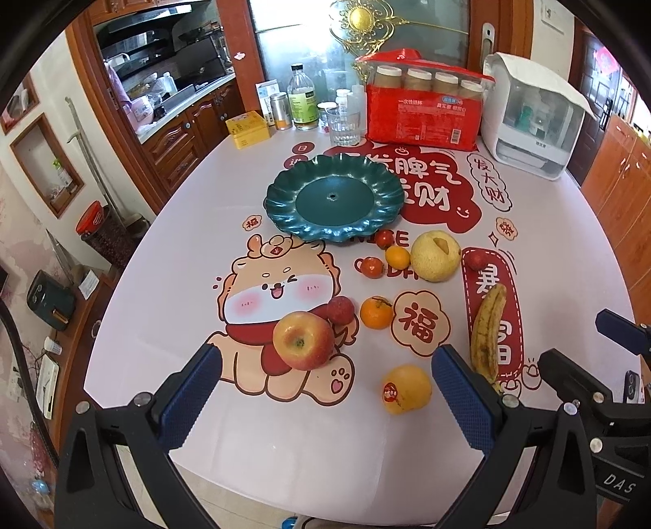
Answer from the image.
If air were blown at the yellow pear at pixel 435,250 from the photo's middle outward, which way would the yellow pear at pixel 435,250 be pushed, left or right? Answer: right
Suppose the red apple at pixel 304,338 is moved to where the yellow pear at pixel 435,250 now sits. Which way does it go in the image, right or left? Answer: right
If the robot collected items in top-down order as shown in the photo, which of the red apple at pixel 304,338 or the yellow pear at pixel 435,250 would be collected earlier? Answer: the yellow pear
